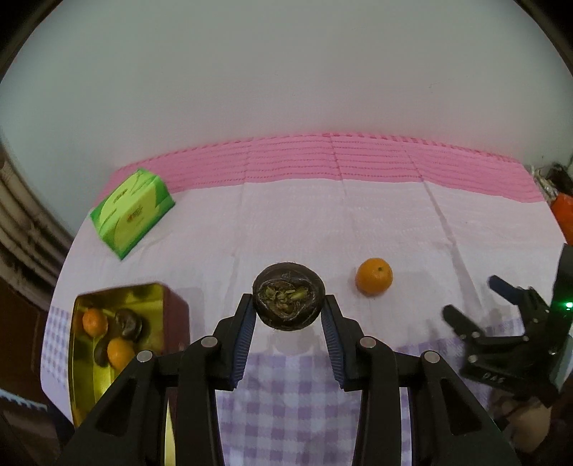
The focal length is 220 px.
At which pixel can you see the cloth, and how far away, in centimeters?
(358, 158), 35.9 centimeters

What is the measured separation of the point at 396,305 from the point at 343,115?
360 millimetres

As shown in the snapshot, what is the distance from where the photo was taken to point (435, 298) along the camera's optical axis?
212mm

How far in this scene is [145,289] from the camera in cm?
20.4

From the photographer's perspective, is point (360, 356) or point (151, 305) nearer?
point (360, 356)

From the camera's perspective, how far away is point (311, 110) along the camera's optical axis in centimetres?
37.3

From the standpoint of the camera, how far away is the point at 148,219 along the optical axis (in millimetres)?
296

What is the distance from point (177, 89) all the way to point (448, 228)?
532 mm

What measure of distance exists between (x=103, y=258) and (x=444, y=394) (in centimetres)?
44.4

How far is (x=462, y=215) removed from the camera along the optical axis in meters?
0.27

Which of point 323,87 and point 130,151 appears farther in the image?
point 130,151

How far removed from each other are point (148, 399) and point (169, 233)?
0.972 feet

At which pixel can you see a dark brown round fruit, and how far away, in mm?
(288, 300), 111 mm

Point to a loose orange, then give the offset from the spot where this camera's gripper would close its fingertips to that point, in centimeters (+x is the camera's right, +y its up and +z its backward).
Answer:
(373,276), offset (8.7, 0.0, -7.9)

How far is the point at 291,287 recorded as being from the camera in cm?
11.4

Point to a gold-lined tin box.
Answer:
[84,358]

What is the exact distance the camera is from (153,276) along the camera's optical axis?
259mm

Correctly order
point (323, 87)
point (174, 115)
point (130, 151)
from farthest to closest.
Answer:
point (130, 151)
point (174, 115)
point (323, 87)

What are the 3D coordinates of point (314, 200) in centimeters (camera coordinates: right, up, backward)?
(3.9, 5.9, -30.8)

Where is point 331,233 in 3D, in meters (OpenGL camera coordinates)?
(0.055, 0.012, -0.275)

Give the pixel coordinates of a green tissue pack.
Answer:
[131,212]

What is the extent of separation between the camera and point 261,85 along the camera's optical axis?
0.33 meters
